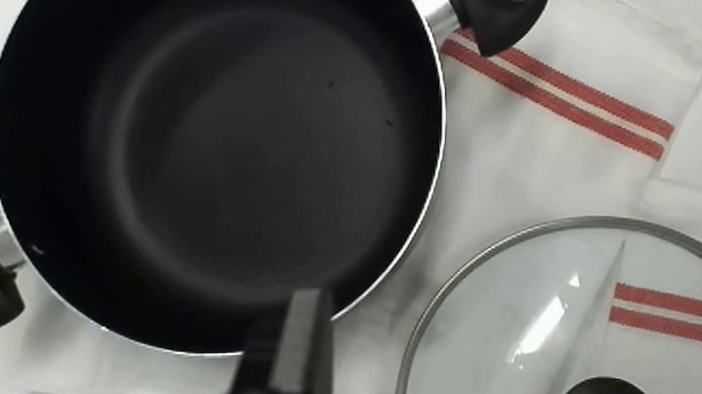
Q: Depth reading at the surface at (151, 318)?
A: around 50.4 centimetres
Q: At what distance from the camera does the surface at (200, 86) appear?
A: around 56.5 centimetres
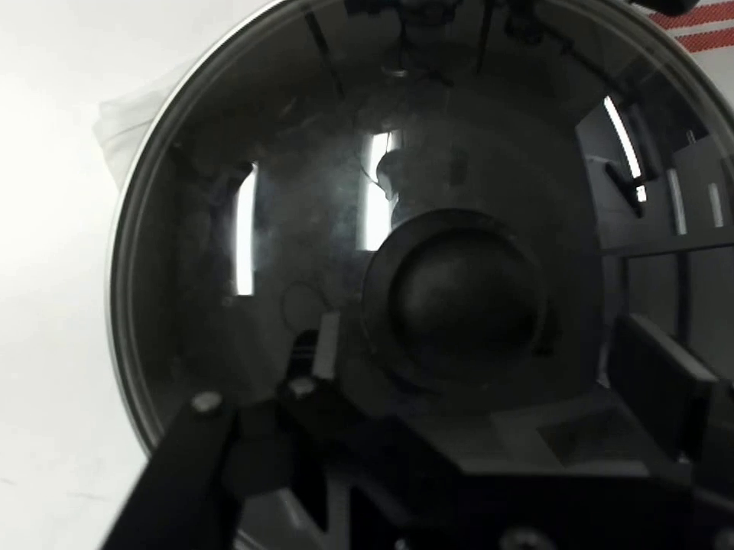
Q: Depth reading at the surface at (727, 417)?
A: around 10.8 centimetres
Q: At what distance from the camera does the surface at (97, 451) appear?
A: around 32.9 centimetres
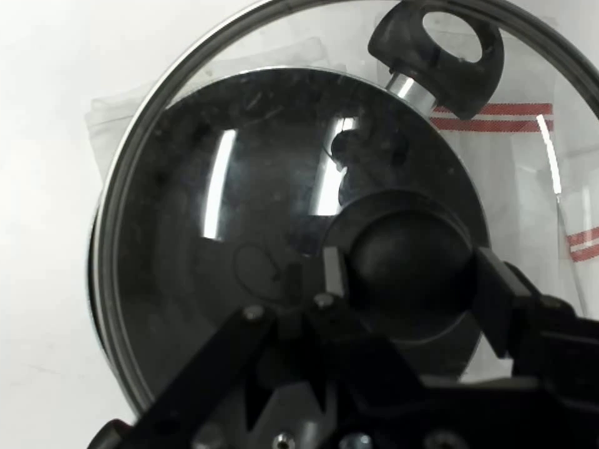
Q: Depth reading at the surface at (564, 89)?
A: around 39.3 centimetres
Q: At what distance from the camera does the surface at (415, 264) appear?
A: around 15.2 centimetres
